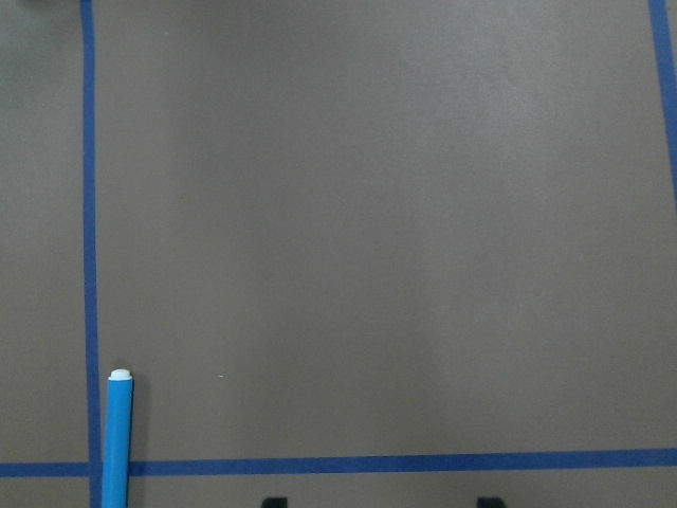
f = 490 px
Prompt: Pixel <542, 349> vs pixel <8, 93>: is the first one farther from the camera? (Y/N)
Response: N.

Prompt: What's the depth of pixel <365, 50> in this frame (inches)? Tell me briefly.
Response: Its depth is about 13.3 inches.

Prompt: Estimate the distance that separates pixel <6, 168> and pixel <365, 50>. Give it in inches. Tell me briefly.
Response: Approximately 11.5 inches.

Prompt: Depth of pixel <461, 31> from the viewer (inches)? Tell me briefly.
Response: Close to 12.9 inches.

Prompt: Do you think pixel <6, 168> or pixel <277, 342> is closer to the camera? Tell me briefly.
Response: I'd say pixel <277, 342>.

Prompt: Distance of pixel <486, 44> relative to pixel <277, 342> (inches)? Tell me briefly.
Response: They're about 9.5 inches apart.

